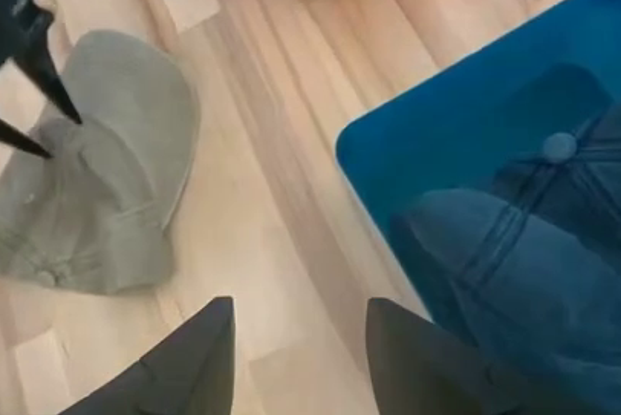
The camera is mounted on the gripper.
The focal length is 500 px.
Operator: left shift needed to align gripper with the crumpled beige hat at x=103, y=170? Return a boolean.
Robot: true
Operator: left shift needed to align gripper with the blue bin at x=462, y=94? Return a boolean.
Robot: false
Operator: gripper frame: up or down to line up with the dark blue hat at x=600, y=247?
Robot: down
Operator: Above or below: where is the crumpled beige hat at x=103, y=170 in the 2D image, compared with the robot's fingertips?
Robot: above
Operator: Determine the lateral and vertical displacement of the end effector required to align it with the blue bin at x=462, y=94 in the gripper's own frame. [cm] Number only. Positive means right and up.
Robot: (12, 3)
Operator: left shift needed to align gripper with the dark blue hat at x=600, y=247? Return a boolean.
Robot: false
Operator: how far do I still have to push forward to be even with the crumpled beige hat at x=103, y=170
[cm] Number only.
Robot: 24
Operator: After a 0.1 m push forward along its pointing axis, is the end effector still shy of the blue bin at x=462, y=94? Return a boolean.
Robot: true
